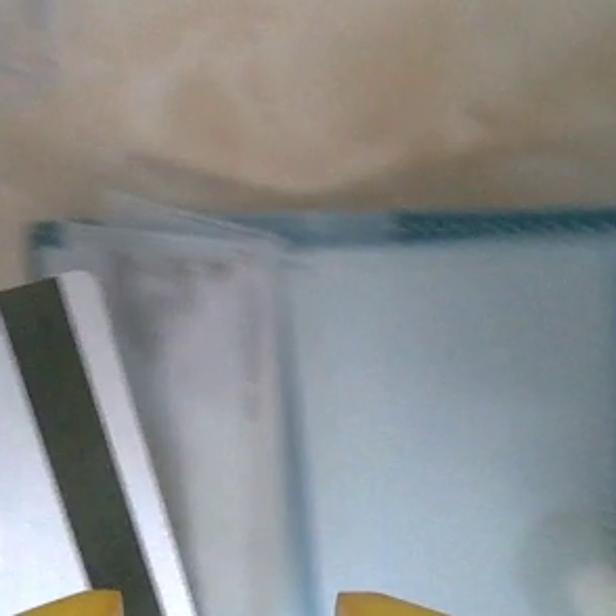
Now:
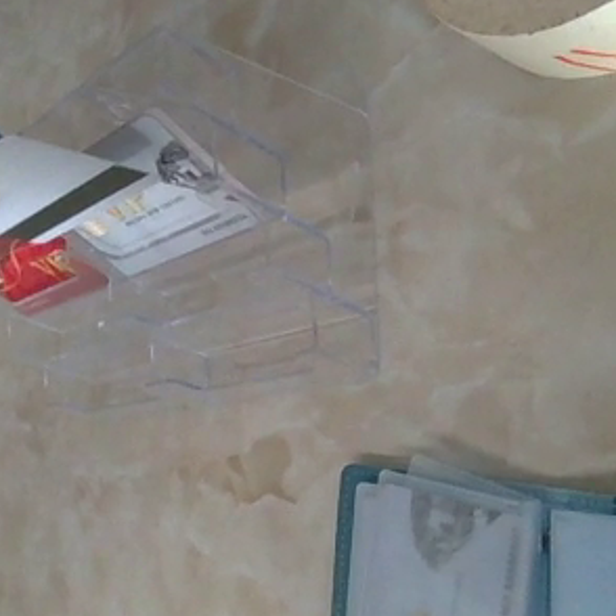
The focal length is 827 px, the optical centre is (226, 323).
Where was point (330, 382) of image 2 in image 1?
[0, 103]
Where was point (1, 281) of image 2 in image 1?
out of view
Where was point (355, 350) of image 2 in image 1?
[22, 46]
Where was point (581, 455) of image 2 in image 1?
[341, 152]
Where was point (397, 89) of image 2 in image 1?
out of view
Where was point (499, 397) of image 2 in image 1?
[218, 77]
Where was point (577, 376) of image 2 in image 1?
[324, 16]
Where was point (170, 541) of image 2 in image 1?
out of view
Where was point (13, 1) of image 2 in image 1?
out of view
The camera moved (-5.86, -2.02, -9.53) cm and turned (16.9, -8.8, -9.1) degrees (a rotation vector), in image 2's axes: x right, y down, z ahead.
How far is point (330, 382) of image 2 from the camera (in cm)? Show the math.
Match in image 1: (0, 103)
Lens distortion: small
With the camera's turn undone = (0, 103) rotated by (-16.9, 8.8, 9.1) degrees = (154, 333)
Shift in x = 154 - 330 = -176 px
Pixels from centre = 154 - 226 = -72 px
Depth = (focal length * move right - pixels from centre * move ahead) / shift = (827 * (-5.86) - (-72) * (-9.53)) / (-176) = (-4846.22 - 686.16) / (-176) = -5532.38 / (-176) = 31.4 cm
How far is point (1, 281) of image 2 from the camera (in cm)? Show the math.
Match in image 1: out of view, so can't triangulate
Depth by eye ≈ 40.3 cm
